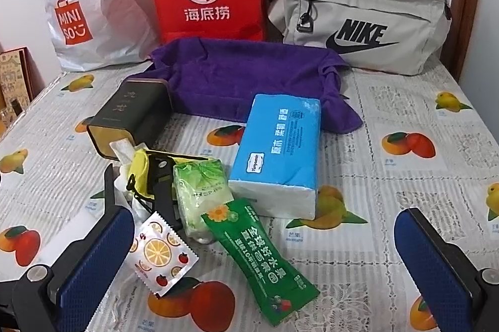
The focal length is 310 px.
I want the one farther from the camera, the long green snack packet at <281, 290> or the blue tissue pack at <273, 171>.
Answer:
blue tissue pack
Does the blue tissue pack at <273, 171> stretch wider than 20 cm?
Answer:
No.
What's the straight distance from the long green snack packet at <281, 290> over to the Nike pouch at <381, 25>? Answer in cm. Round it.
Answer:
48
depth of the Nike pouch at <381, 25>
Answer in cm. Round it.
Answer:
53
